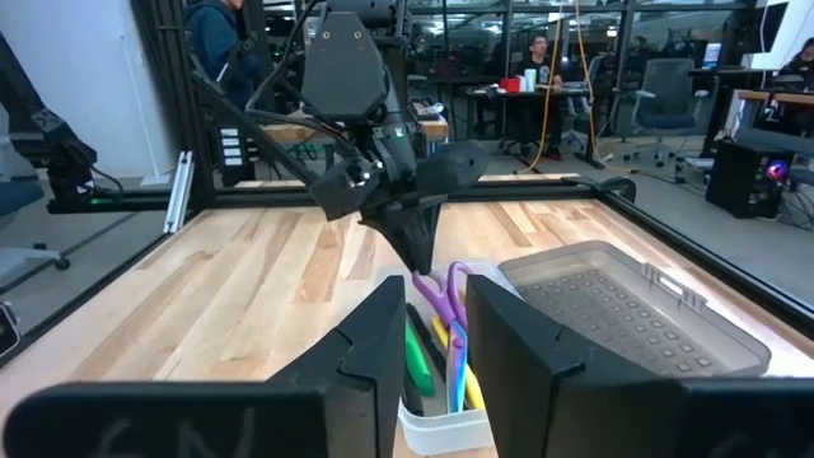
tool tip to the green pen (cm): 26
